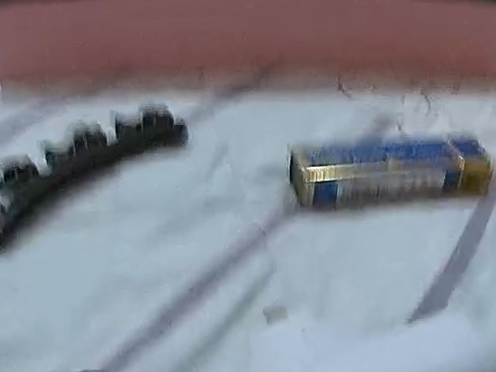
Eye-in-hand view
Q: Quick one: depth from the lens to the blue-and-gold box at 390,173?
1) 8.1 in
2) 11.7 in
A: 1)
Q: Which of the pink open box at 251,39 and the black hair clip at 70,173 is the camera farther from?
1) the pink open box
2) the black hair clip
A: 1)
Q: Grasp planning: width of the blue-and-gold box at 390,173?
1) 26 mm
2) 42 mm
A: 1)
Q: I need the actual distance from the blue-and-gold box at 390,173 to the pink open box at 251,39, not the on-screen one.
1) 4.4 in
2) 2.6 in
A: 1)
